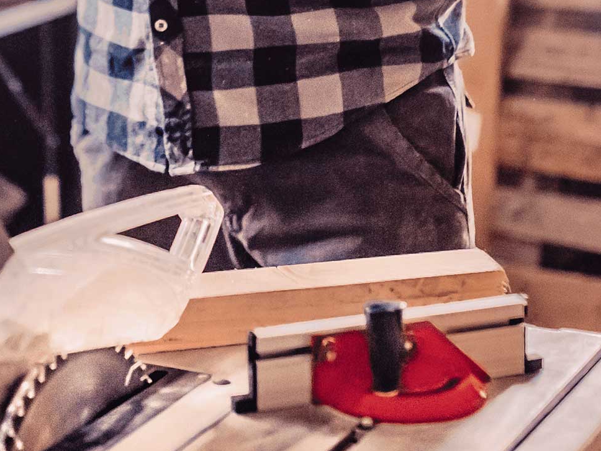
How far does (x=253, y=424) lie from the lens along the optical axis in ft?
3.40

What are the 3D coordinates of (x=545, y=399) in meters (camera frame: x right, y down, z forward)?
(0.20, 0.14, 1.08)

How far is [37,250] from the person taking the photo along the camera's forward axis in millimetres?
957

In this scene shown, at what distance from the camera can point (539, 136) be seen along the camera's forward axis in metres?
2.84

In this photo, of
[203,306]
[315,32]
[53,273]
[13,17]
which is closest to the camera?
[53,273]

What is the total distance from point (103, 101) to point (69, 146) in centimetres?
154

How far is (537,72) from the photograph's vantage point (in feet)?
9.28

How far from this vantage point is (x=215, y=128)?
4.62 ft

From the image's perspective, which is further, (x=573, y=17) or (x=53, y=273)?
(x=573, y=17)

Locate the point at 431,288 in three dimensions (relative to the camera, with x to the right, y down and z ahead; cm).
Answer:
(12, 6, 123)

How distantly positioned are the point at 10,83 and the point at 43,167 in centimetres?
22

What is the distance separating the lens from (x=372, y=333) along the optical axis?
3.36ft

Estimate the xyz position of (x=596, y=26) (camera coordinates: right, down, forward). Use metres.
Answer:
(0.63, -0.42, 2.78)

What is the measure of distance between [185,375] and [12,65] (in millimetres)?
1976

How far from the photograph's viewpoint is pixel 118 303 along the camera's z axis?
100cm

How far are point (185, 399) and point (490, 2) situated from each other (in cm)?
185

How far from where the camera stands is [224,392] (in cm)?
110

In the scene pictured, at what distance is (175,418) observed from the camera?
1.05 meters

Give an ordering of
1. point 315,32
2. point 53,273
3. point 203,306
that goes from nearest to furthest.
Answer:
point 53,273 < point 203,306 < point 315,32

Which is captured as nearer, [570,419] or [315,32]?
[570,419]

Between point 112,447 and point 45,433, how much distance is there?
5 cm

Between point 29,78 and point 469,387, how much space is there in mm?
2124

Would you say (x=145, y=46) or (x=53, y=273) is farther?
(x=145, y=46)
